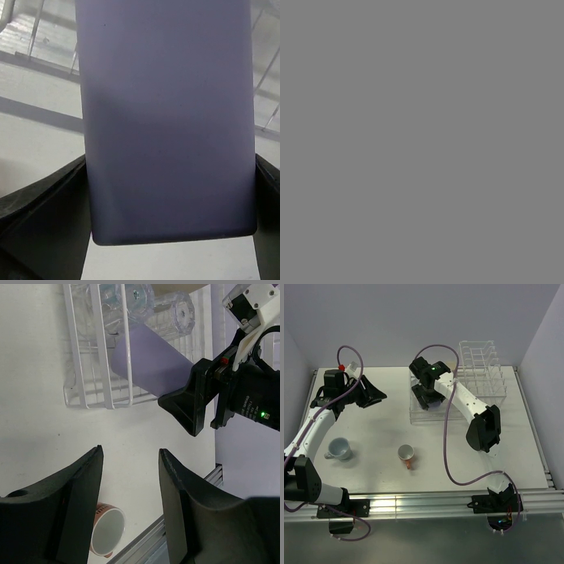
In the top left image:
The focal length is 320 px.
The purple cup at pixel 164,80 sits 10 centimeters from the camera.
